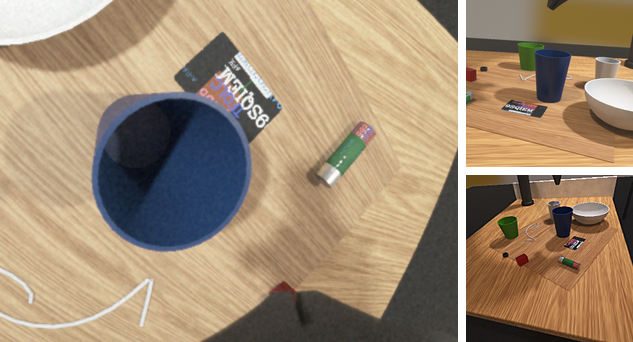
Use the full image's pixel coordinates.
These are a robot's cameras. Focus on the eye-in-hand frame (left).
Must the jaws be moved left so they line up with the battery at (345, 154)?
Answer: Nope
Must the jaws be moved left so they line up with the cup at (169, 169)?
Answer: Yep
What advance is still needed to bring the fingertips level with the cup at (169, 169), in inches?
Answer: 6.2 inches
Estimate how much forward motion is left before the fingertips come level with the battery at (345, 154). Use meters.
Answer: 0.246 meters
